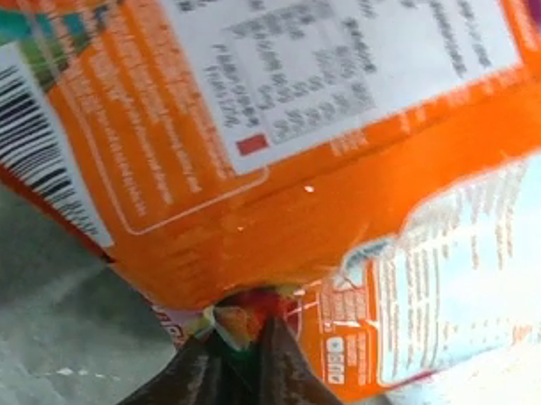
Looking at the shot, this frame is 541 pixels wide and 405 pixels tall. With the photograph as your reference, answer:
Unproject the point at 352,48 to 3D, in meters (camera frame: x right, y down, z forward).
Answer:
(0.014, -0.026, 0.119)

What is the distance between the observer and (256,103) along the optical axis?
0.114 m

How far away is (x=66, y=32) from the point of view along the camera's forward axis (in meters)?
0.109

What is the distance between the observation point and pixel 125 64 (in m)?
0.110

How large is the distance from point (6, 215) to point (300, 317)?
0.221ft

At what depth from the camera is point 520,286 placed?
0.503 feet

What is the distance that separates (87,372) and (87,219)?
0.070 meters

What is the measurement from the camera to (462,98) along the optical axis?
0.125 metres

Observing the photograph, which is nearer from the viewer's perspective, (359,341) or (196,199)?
(196,199)

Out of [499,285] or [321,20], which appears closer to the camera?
[321,20]

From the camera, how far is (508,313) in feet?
0.508

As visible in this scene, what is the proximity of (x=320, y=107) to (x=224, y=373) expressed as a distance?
0.162ft

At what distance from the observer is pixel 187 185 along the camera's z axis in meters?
0.111

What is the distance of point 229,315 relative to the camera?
119 mm

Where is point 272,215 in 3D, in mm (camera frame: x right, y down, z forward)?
(0, 2, 115)

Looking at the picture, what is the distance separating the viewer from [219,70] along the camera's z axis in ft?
0.372

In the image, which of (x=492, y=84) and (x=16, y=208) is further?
(x=16, y=208)

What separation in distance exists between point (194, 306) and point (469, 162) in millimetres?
57

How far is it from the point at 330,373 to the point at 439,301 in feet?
0.090

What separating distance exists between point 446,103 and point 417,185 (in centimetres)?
1.5

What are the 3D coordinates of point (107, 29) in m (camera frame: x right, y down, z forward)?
(-0.025, -0.027, 0.110)
